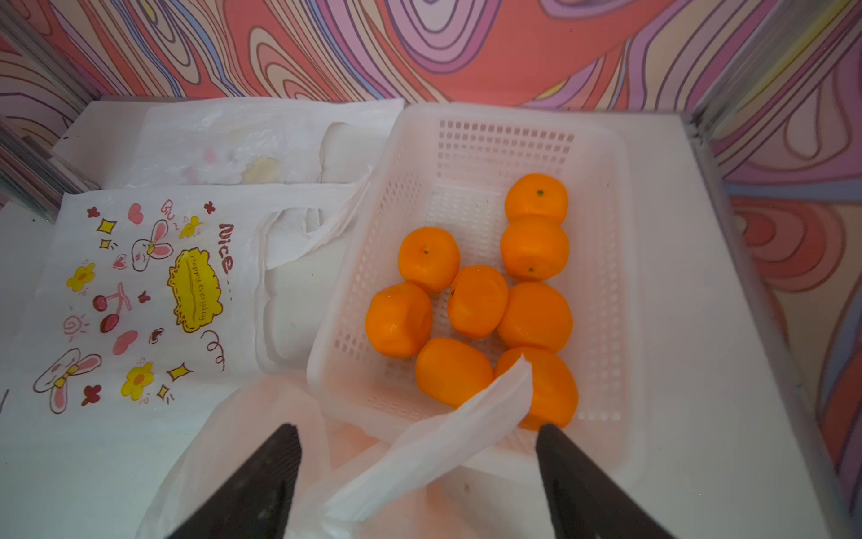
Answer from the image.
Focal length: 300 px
Give me the width of the orange seen at column 399, row 311, please. Report lengths in cm. ~7.0 cm.
Camera distance of the orange seen at column 399, row 311 in cm? ~30.4 cm.
What's the camera depth reading for the white basket seen at column 459, row 152 in cm? ~41.7 cm.
